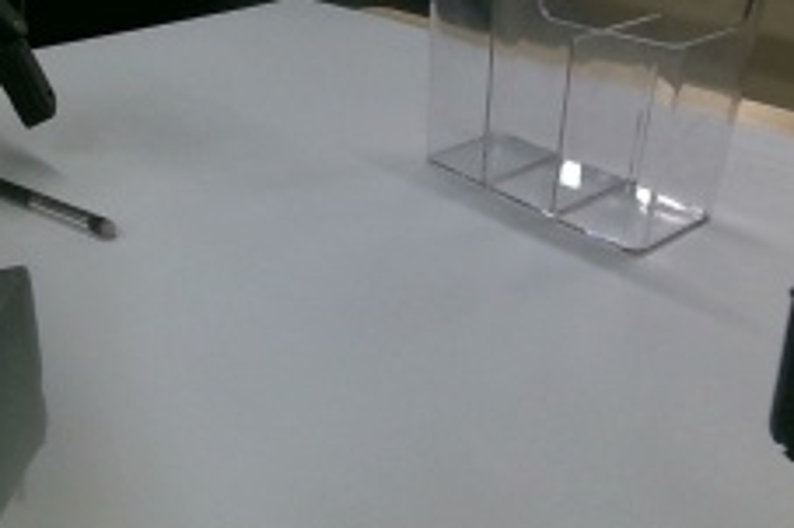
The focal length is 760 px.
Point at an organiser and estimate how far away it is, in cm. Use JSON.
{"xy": [589, 43], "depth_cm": 28.2}
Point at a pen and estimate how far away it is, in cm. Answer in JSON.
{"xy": [43, 204], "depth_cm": 34.0}
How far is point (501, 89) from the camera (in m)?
0.326
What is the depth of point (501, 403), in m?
0.228
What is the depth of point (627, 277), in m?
0.286
